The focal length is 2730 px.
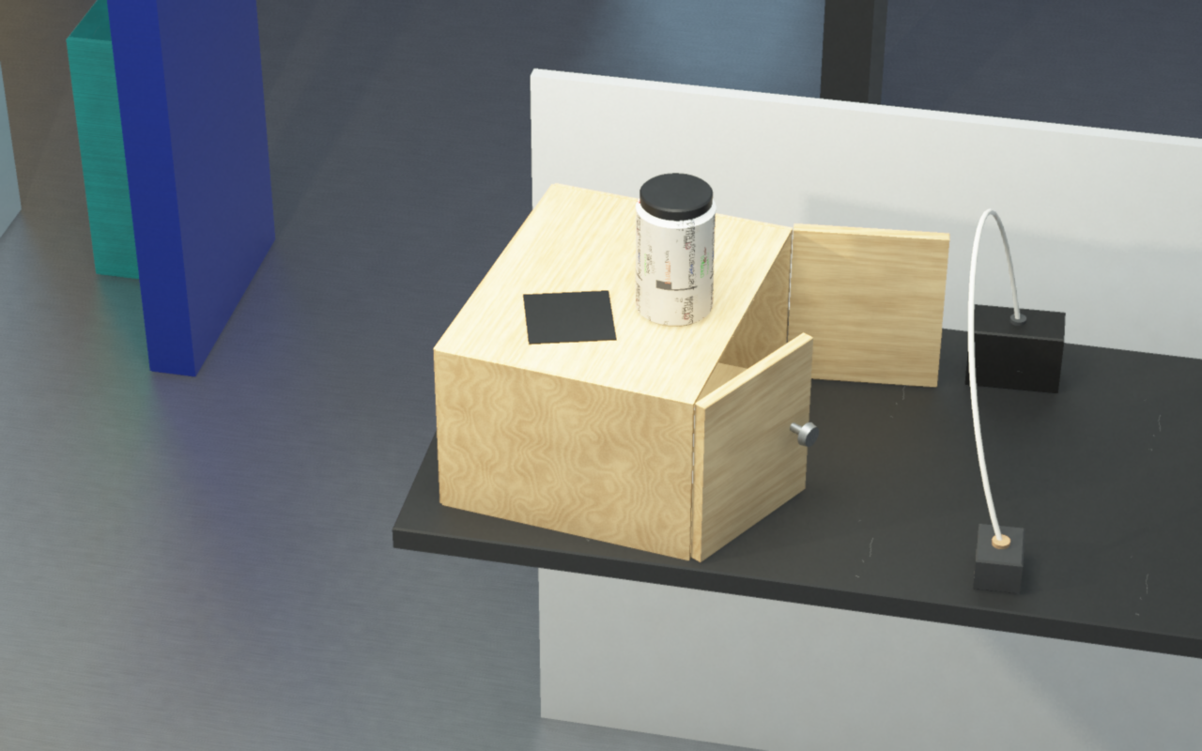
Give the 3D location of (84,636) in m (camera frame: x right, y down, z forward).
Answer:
(-0.816, 0.412, 4.315)

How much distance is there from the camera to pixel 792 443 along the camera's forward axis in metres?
3.033

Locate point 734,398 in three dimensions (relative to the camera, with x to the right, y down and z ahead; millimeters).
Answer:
(142, 24, 2904)

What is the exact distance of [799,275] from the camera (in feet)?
10.461

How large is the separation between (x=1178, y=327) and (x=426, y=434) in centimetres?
162.2

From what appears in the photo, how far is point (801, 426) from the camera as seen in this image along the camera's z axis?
3.011 meters

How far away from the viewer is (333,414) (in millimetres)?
4800

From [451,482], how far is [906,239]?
0.596 metres

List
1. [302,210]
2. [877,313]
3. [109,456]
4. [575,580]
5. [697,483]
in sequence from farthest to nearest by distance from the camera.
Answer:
[302,210] > [109,456] > [575,580] > [877,313] > [697,483]

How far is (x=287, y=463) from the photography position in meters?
4.684

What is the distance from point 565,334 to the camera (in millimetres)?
2974

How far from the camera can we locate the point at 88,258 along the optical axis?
17.095 feet

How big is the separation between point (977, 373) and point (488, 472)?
62.5 centimetres

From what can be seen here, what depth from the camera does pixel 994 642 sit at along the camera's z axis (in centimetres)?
389.1

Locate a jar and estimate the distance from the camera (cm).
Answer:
(674, 250), 292.6 cm

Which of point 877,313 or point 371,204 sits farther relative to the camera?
point 371,204

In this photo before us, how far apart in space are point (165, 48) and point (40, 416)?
0.721 m

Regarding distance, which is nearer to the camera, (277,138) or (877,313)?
(877,313)
